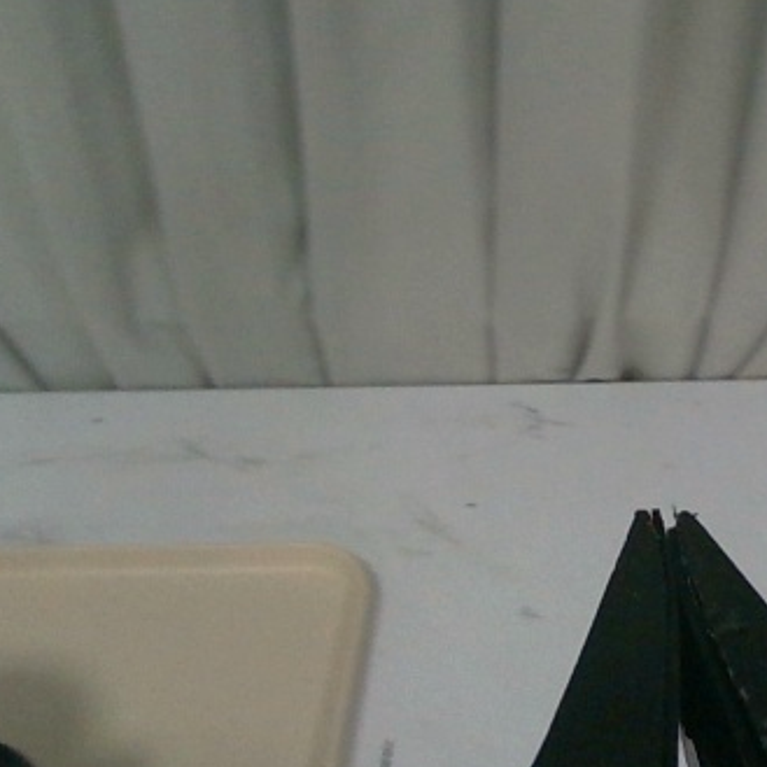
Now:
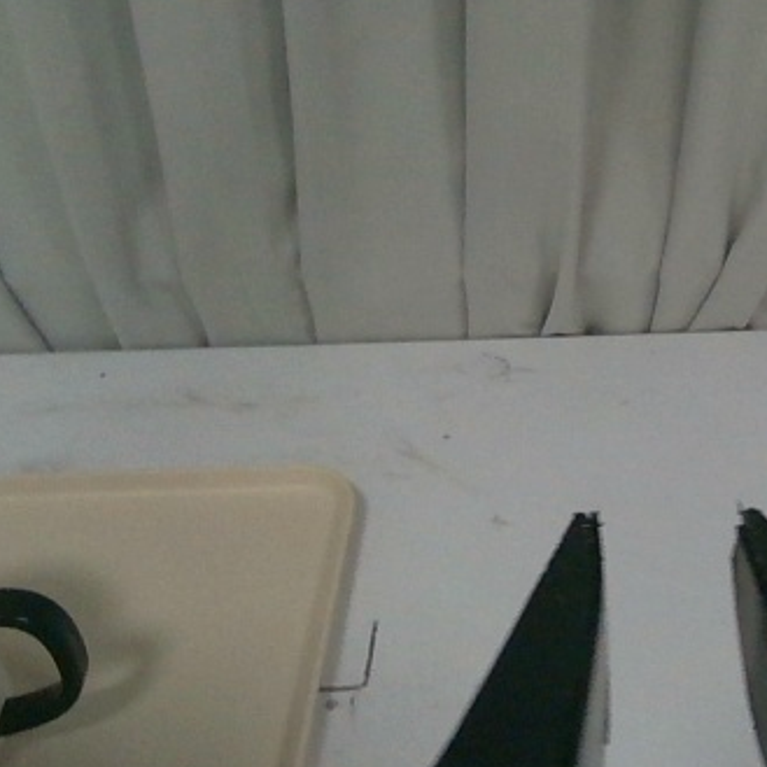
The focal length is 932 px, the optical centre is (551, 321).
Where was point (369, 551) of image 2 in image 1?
[383, 647]
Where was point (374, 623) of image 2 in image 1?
[386, 744]
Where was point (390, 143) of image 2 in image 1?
[412, 177]
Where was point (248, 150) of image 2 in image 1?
[253, 184]
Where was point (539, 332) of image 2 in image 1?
[574, 377]
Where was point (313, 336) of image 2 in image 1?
[326, 379]
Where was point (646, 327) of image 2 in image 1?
[691, 374]
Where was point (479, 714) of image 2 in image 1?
on the gripper
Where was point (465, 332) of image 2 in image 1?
[492, 377]
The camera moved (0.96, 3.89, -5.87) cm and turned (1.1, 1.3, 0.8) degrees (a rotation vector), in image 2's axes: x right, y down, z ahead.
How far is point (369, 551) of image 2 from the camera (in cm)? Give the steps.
In image 1: (383, 647)
Lens distortion: small
Corrected for the turn = (383, 647) rotated by (-1.1, -1.3, -0.8) degrees = (365, 671)
Disparity in y = 671 - 551 = 120 px
Pixels from centre = 671 - 321 = 350 px
Depth = (focal length * move down - pixels from centre * move ahead) / disparity = (932 * 3.89 - 350 * (-5.87)) / 120 = (3625.48 - (-2054.5)) / 120 = 5679.98 / 120 = 47.3 cm
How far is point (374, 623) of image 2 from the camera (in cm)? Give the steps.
In image 1: (386, 744)
Lens distortion: small
Corrected for the turn = (386, 744) rotated by (-1.1, -1.3, -0.8) degrees = (369, 770)
Disparity in y = 770 - 623 = 147 px
Pixels from centre = 770 - 321 = 449 px
Depth = (focal length * move down - pixels from centre * move ahead) / disparity = (932 * 3.89 - 449 * (-5.87)) / 147 = (3625.48 - (-2635.63)) / 147 = 6261.11 / 147 = 42.6 cm
